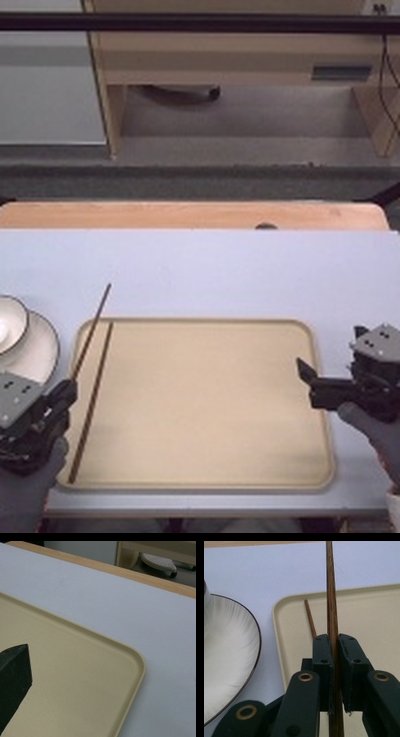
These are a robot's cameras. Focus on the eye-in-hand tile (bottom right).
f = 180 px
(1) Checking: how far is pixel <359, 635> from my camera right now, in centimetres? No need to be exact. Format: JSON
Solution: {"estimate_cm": 23}
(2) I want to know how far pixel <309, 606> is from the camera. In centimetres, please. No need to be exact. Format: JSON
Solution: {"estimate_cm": 26}
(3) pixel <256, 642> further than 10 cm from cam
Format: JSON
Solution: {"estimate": true}
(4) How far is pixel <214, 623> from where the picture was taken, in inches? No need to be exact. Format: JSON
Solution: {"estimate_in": 9}
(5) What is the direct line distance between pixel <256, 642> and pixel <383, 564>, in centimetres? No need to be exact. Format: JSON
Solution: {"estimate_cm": 32}
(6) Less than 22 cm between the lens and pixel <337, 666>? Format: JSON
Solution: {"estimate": true}
